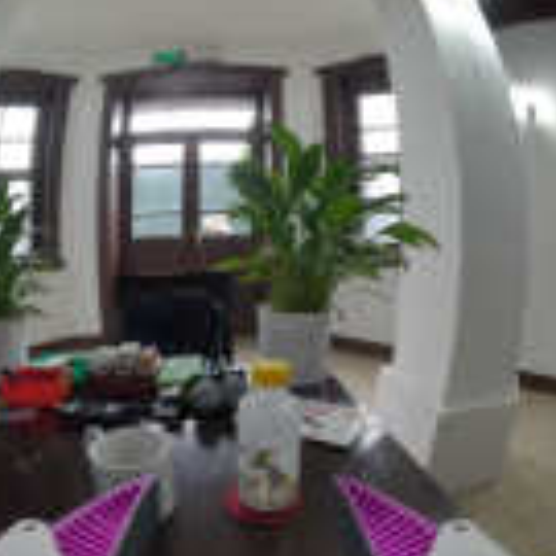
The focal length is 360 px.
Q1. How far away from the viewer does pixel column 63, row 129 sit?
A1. Around 2.97 m

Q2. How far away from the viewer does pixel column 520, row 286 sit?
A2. Around 1.21 m

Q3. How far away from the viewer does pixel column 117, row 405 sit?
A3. Around 0.54 m

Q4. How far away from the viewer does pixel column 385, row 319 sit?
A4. Around 3.25 m

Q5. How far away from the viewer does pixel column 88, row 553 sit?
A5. Around 0.07 m

